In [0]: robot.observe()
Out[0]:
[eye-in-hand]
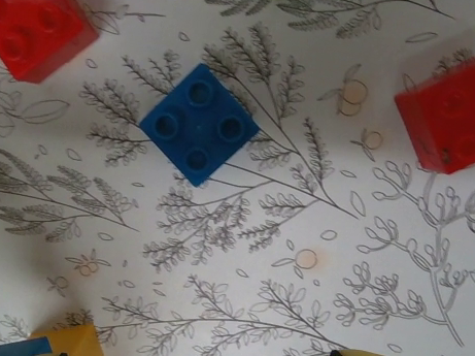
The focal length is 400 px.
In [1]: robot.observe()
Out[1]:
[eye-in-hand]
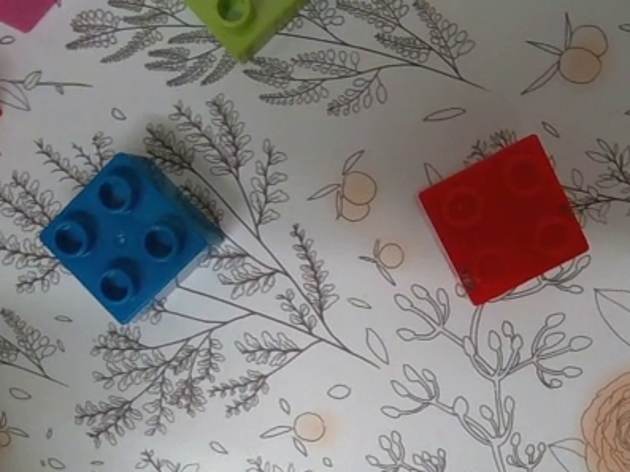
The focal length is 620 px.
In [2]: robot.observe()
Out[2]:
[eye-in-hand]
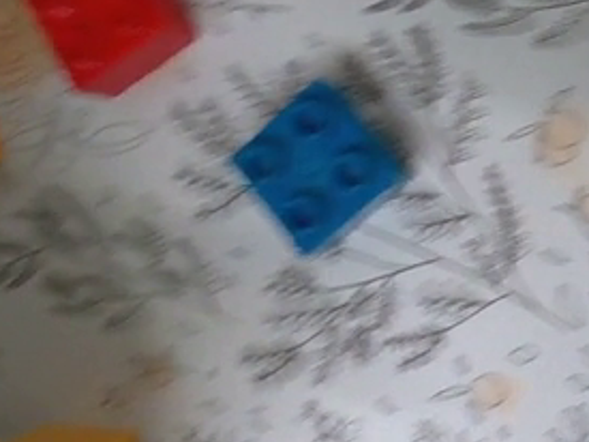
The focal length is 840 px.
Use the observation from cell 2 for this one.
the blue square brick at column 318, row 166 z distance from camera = 20.4 cm.
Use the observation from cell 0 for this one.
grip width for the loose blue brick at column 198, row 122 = 3.1 cm.
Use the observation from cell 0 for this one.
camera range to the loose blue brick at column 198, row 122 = 14.2 cm.
